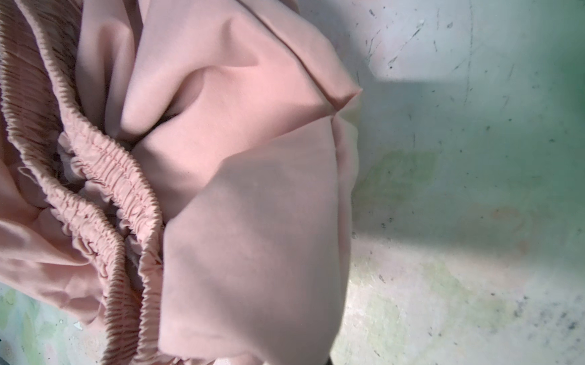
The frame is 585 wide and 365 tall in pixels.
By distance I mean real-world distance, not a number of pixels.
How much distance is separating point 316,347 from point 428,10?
0.556 ft

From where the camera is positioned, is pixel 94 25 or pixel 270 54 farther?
pixel 94 25

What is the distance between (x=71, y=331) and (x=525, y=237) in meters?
0.450

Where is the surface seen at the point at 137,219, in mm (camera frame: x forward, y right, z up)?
(132, -89, -21)

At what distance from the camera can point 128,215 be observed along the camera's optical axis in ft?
0.449

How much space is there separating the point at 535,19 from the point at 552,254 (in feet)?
0.371

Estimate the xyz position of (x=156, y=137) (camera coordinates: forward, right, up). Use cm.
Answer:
(13.8, -8.1, 2.4)

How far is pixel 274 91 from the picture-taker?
123mm

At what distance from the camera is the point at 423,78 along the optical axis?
0.132 metres

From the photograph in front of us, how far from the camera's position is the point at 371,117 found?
0.143 m

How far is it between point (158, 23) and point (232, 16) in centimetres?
4.1

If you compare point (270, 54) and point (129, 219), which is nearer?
point (270, 54)

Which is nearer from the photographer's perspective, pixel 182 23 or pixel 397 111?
pixel 182 23

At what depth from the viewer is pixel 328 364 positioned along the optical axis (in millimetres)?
64

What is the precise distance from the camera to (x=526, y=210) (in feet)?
0.376

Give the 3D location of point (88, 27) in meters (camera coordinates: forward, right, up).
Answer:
(0.140, -0.118, 0.083)

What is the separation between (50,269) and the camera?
0.150 m

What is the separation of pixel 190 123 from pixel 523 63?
7.05 inches

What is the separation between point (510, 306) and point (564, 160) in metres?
0.077

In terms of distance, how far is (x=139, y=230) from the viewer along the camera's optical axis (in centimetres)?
13.2

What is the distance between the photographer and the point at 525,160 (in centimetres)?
11.5
